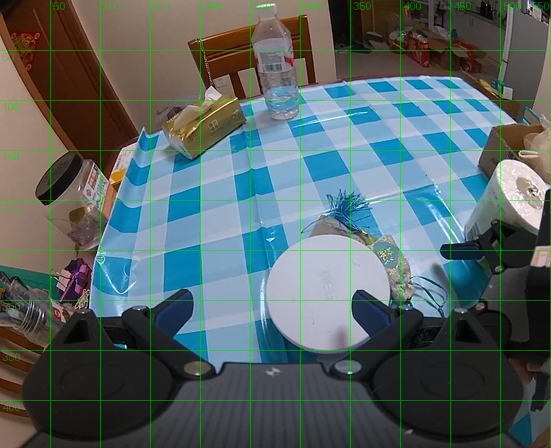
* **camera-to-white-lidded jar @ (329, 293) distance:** 0.189 m.
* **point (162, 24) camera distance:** 1.241 m.
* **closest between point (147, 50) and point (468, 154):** Point (468, 154).
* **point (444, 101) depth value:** 0.427 m.
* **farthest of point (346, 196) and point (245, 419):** Point (346, 196).
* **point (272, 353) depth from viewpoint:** 0.235 m.
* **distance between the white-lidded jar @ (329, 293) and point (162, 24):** 2.016 m.
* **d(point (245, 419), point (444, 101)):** 0.643 m.
